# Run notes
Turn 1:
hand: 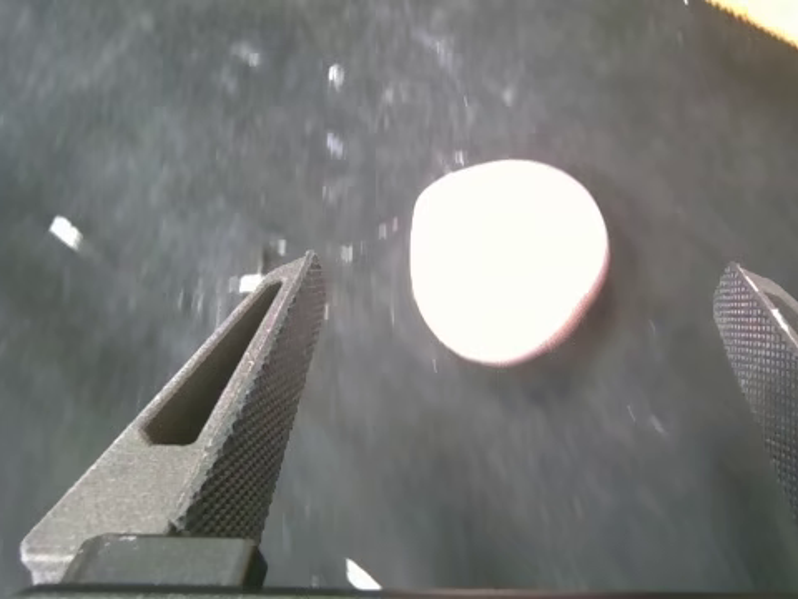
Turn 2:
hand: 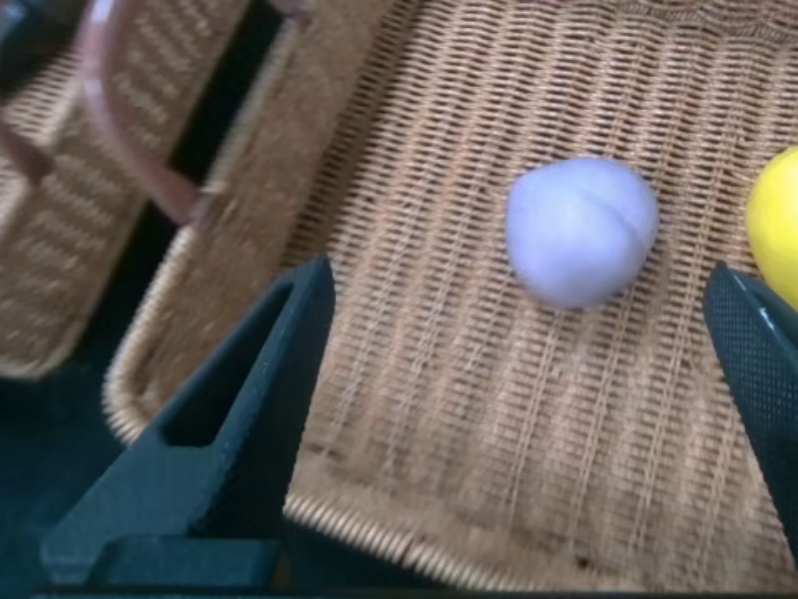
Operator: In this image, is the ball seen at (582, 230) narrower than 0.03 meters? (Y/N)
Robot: N.
